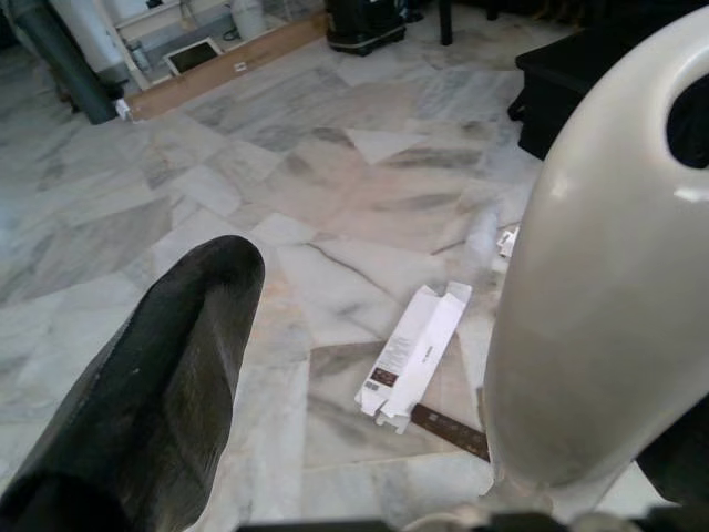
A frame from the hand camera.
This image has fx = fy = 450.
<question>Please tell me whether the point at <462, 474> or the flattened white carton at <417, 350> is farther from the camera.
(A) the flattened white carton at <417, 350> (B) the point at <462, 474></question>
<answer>(A) the flattened white carton at <417, 350></answer>
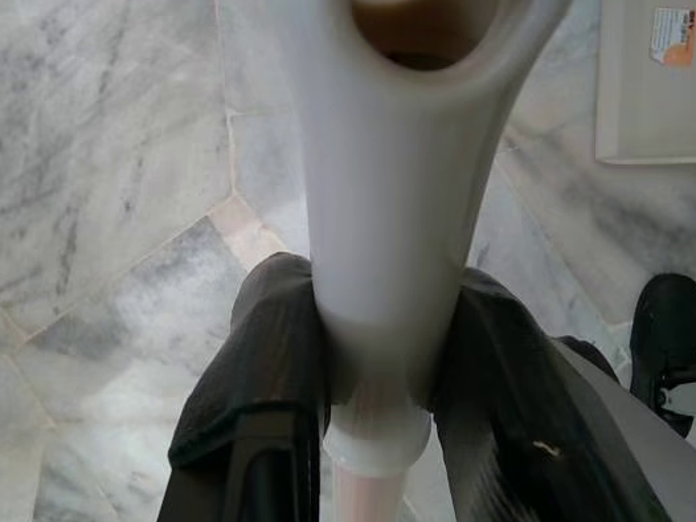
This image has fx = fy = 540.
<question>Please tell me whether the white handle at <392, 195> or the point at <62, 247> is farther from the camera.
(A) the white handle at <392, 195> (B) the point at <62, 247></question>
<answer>(B) the point at <62, 247></answer>
